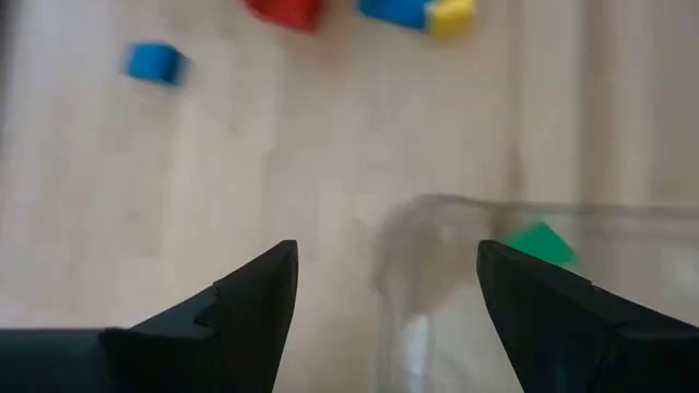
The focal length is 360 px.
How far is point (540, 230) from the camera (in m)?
0.233
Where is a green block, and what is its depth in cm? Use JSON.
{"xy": [535, 239], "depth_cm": 23.2}
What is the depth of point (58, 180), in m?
0.329
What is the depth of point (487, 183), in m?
0.265
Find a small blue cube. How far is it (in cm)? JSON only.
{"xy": [156, 60], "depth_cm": 29.5}
